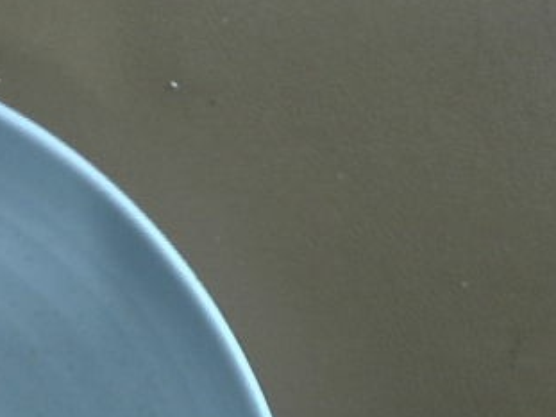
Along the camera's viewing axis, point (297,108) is 17.6 centimeters out.
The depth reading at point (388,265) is 17.5 centimeters.
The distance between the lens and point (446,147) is 17.4 centimeters.
